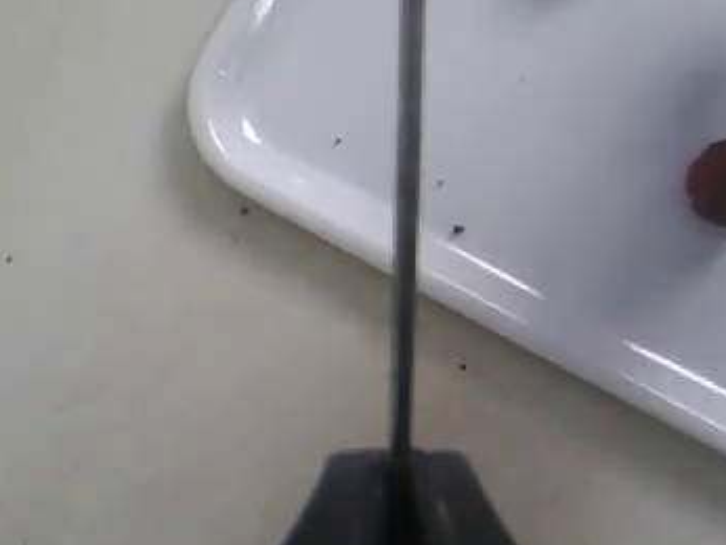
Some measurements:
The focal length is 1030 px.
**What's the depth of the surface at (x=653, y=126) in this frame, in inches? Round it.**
The camera is 12 inches from the surface at (x=653, y=126).

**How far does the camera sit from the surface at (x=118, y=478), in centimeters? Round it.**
Looks like 31 centimeters.

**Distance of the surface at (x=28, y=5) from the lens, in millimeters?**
Depth: 333 millimeters.

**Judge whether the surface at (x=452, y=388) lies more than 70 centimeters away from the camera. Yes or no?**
No.

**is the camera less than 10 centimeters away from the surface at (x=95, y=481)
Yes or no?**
No.

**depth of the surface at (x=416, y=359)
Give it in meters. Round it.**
0.31 meters from the camera.

